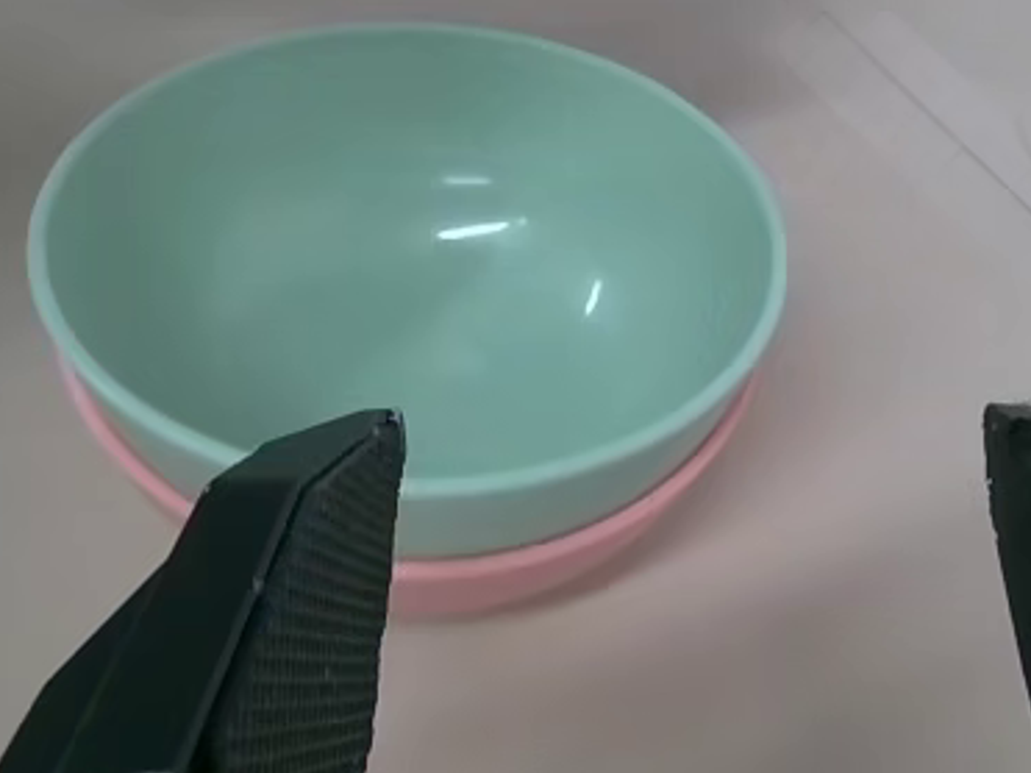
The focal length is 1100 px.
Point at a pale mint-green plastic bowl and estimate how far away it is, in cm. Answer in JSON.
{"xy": [482, 232], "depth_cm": 27.6}
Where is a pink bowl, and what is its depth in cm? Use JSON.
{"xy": [432, 588], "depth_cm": 19.9}
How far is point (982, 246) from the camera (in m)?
0.34
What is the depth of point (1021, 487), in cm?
9.2
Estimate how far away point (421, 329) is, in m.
0.26
